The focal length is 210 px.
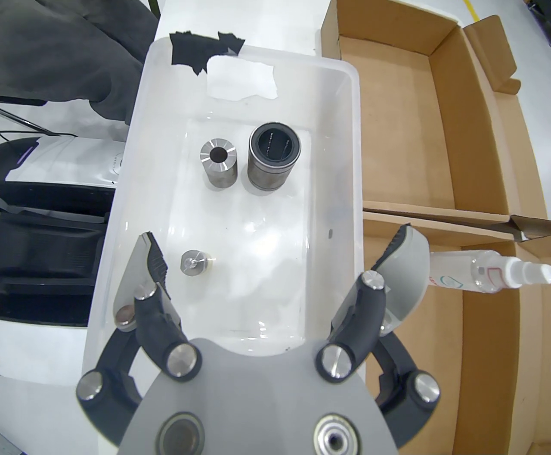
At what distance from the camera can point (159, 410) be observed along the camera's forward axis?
0.05 m

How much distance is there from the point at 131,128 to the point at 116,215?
71mm

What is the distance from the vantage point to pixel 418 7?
27.0cm

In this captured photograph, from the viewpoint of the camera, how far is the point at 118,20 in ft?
1.41

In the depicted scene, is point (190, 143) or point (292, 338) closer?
point (292, 338)

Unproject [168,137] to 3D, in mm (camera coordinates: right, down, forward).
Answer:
(-121, -99, 247)

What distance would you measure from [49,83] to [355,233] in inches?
25.32

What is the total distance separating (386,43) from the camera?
32.7 cm

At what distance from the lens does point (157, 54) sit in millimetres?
179

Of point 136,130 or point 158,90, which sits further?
point 158,90

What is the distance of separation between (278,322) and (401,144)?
305 mm

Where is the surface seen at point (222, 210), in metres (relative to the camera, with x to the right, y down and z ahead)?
(-0.057, -0.011, 0.256)

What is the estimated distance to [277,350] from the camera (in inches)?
9.20

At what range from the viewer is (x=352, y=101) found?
18.8 cm

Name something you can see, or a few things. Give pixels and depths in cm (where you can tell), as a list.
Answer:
- dark linear bearing [271,154]
- small white bottle [486,274]: 16.5 cm
- small stud [194,263]: 19.6 cm
- steel bushing [218,161]: 22.5 cm
- white label [240,82]: 21.7 cm

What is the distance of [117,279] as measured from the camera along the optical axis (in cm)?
14.9

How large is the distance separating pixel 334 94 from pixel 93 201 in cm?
60.1

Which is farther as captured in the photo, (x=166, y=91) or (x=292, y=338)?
(x=292, y=338)
